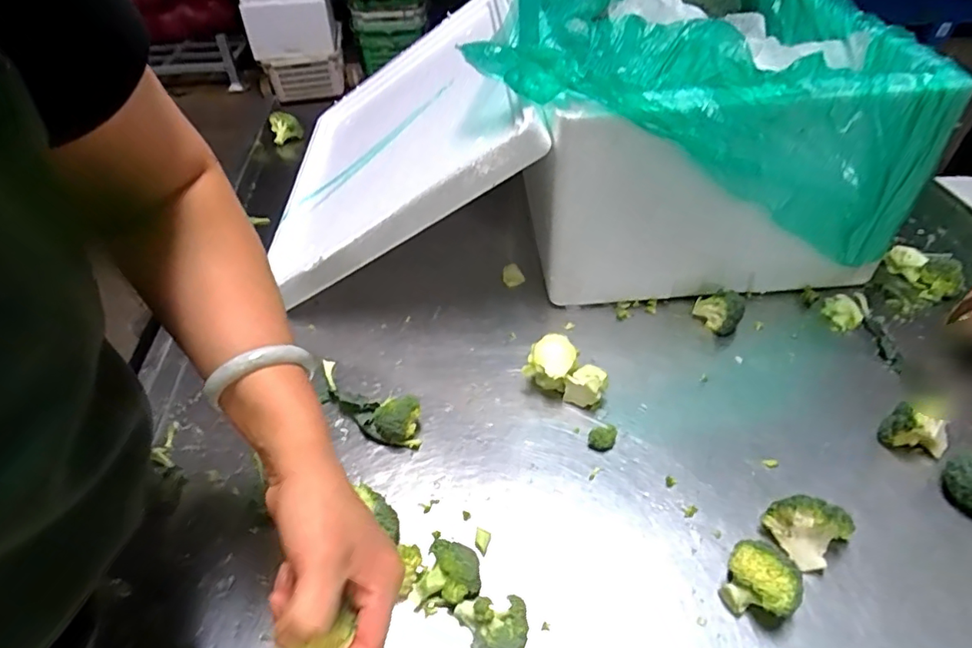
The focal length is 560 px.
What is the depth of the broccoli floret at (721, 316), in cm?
68.6
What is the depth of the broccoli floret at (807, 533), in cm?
48.6
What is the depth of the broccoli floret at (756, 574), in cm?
45.1
